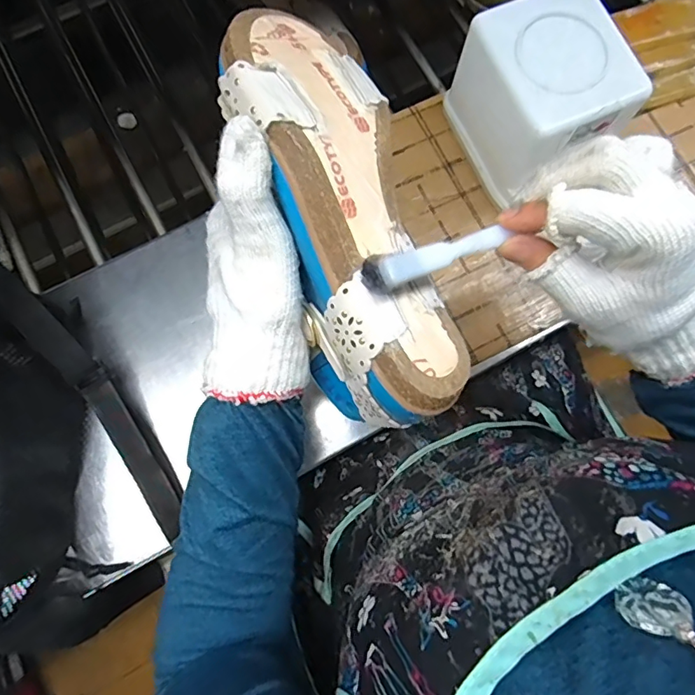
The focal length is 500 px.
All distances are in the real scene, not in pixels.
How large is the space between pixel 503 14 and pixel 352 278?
0.860 feet

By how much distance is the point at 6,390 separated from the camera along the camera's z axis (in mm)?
374

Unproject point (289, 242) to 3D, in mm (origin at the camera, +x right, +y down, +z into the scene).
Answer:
(-28, -52, 246)

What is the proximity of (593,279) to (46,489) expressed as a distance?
1.259 ft

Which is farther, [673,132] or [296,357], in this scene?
[673,132]

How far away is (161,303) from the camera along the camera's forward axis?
42.9cm

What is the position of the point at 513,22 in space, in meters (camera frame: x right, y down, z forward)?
(0.119, -0.233, 0.350)

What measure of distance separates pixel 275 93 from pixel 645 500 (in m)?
0.235

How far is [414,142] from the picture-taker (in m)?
0.448

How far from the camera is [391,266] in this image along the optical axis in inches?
8.65

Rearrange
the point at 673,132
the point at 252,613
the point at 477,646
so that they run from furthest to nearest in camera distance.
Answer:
the point at 673,132 → the point at 252,613 → the point at 477,646

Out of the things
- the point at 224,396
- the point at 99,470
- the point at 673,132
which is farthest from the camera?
the point at 673,132

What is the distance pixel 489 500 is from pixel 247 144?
0.190m

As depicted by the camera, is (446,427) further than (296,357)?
Yes

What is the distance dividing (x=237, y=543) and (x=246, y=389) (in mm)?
90

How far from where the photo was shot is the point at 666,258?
227 mm

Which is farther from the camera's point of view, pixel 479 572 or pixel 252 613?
pixel 252 613

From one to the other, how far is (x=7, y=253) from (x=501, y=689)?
1.739ft

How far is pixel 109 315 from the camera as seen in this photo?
425 millimetres

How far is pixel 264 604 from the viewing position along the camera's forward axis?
0.297 meters

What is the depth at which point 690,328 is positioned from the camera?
26.2 centimetres

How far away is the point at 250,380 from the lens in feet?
0.852

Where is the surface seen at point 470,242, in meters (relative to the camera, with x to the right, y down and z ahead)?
(0.060, -0.052, 0.245)
